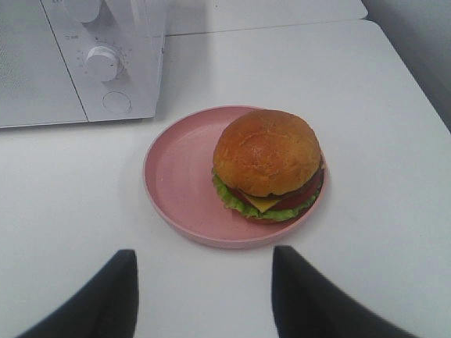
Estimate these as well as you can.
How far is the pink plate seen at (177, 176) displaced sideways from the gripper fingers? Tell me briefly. 2.2 centimetres left, more or less.
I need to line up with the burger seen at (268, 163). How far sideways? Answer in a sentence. That's 6.6 centimetres right.
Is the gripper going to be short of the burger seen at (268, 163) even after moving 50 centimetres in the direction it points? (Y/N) N
